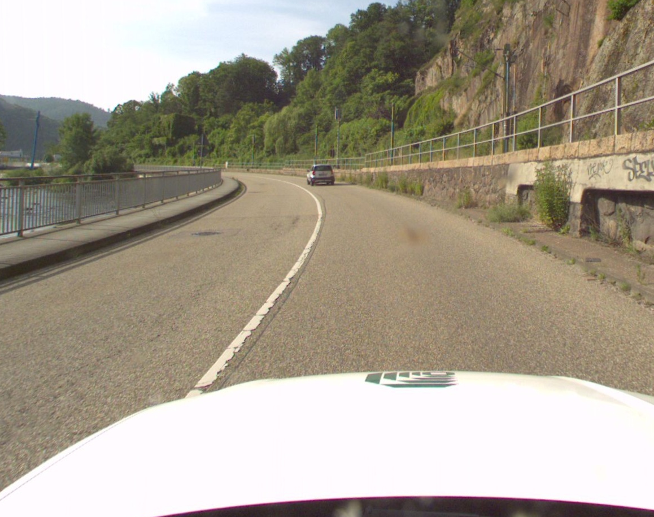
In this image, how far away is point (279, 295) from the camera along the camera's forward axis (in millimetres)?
7021

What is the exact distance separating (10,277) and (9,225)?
9.82 ft

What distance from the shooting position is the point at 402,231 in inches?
502

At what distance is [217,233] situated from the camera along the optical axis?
1413cm

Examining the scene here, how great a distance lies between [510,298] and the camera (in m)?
6.13

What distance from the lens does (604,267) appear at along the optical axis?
23.1ft

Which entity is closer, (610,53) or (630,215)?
(630,215)

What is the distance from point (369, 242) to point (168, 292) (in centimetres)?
480

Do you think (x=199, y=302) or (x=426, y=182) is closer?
(x=199, y=302)

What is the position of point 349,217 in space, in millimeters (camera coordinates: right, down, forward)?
(774, -1232, 16646)

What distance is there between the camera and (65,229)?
13.8 m

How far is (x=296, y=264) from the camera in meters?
9.13

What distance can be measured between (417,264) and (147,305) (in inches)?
150

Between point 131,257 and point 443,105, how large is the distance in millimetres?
57725

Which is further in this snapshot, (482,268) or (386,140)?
(386,140)

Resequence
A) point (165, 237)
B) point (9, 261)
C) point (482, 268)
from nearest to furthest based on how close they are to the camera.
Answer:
point (482, 268), point (9, 261), point (165, 237)

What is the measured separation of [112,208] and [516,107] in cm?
2989

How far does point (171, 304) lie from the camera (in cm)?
703

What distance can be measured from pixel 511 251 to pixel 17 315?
7025mm

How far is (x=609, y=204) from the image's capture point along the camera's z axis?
908 cm

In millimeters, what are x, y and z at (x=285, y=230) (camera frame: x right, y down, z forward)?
(-944, -732, 14088)

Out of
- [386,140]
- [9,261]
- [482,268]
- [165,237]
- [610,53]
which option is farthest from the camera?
[386,140]

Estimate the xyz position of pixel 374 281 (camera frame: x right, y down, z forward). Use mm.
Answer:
(682, 284, 7542)
